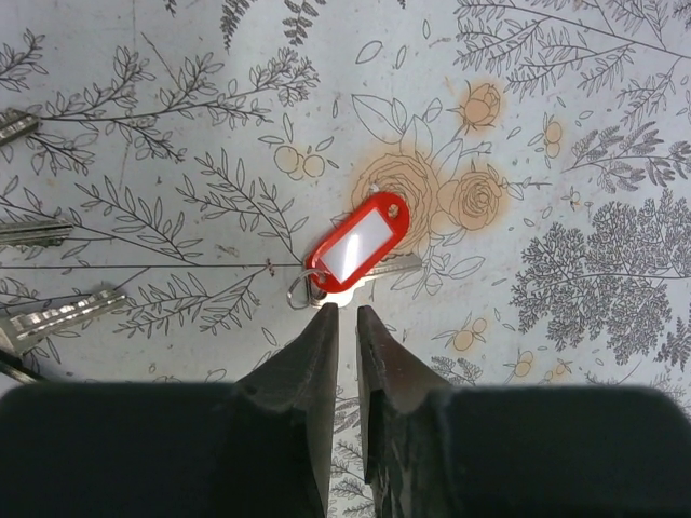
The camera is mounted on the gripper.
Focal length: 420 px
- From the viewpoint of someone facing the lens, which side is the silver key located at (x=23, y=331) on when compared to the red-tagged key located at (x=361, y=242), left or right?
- right
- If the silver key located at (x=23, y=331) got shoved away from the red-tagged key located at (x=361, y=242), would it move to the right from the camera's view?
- no
